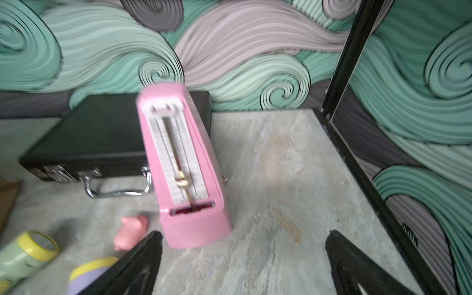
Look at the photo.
1. After mirroring the image horizontally, which of the two has the smaller x coordinate, the lilac flashlight or the pink metronome?
[A] the lilac flashlight
[B] the pink metronome
B
2. If a tape measure were stretched from the pink metronome to the lilac flashlight, which way would it unroll in the image, right or left?
[A] right
[B] left
B
